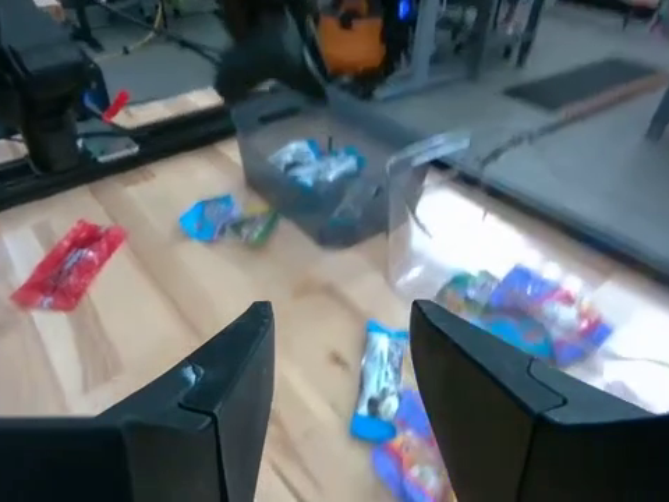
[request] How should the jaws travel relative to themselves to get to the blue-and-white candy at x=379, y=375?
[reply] Right by 3.6 centimeters, down by 13.7 centimeters, forward by 16.5 centimeters
